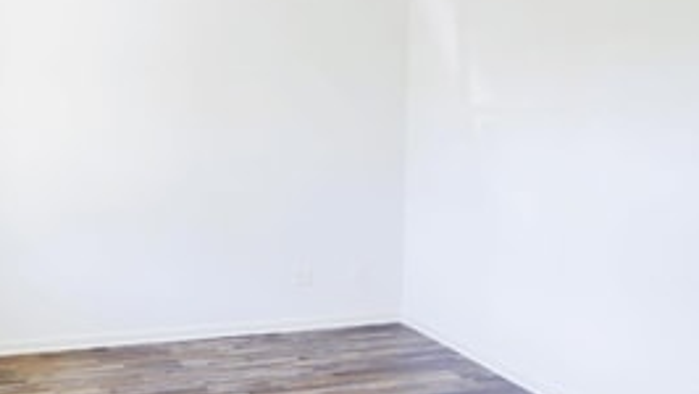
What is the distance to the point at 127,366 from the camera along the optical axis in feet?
14.2

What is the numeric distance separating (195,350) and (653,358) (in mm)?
2689

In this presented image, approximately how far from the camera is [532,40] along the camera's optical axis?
4022 mm

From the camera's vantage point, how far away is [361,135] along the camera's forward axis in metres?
5.24

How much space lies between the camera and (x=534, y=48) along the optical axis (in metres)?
4.00

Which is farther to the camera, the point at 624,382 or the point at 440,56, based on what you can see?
the point at 440,56

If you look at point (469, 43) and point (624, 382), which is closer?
point (624, 382)

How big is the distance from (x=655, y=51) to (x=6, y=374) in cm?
371

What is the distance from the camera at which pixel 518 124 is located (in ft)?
13.5

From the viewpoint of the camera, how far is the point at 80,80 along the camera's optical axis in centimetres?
455

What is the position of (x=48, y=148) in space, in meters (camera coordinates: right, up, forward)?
(-1.83, 0.29, 4.52)

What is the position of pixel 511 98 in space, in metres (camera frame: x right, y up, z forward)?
(0.86, 0.52, 4.19)

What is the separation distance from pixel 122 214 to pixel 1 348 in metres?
1.11

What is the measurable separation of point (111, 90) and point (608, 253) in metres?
3.01

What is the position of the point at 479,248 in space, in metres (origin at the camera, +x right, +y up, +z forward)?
(0.77, -0.32, 4.52)

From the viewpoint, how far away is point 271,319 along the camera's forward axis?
5121 mm

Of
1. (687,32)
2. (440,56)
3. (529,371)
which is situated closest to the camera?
(687,32)

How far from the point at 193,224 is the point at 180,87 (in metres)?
0.87

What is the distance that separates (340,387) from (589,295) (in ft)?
4.57

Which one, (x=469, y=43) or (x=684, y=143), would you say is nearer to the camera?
(x=684, y=143)

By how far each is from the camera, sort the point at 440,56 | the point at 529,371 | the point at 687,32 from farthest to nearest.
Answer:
1. the point at 440,56
2. the point at 529,371
3. the point at 687,32

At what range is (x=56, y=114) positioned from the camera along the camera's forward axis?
452 centimetres

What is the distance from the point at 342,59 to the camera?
5.15 meters
